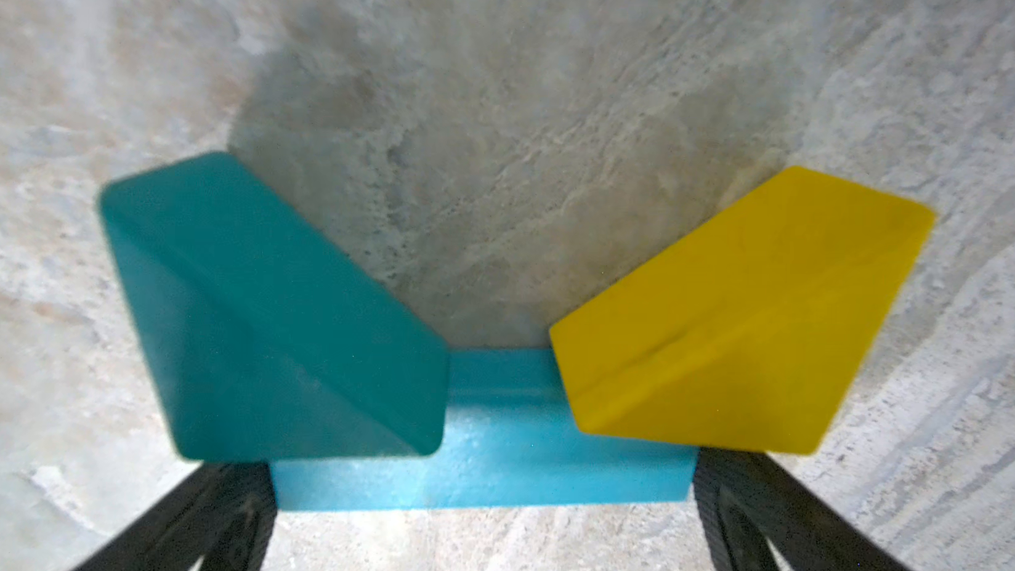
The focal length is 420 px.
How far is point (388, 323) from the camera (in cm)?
8.2
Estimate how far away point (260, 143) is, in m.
0.076
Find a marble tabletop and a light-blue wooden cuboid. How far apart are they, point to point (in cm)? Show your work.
Marble tabletop: at (456, 31), depth ≈ 7.3 cm
Light-blue wooden cuboid: at (520, 415), depth ≈ 8.2 cm
Difference across the image ≈ 6.8 cm
Depth difference = 8.2 - 7.3 = 0.9 cm
Total distance = √(difference across the image² + depth difference²) = √(6.8² + 0.9²) = 6.9 cm
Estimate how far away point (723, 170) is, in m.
0.084
